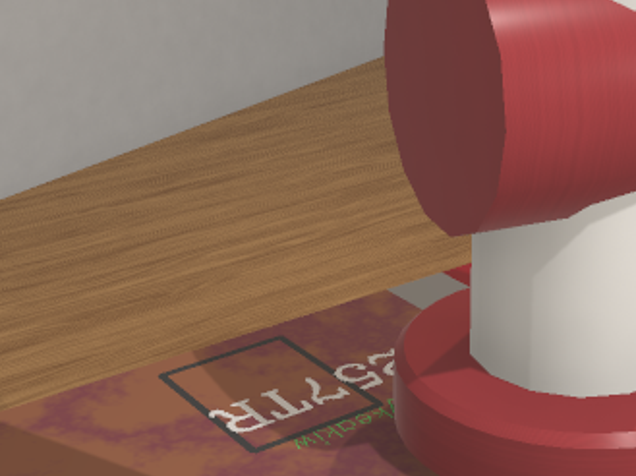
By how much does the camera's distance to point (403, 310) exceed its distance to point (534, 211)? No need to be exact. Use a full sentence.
In this image, point (403, 310) is behind point (534, 211) by roughly 8 inches.

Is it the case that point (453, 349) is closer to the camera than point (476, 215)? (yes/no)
no

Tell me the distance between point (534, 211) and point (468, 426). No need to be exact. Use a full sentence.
The straight-line distance between point (534, 211) and point (468, 426) is 3 inches.

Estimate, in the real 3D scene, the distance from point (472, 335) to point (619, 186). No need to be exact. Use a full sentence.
From point (472, 335) to point (619, 186) it is 4 inches.

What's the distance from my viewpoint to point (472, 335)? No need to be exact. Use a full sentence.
The range from the camera to point (472, 335) is 21 inches.

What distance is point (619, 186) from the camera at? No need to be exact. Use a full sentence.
The picture puts point (619, 186) at a depth of 18 inches.

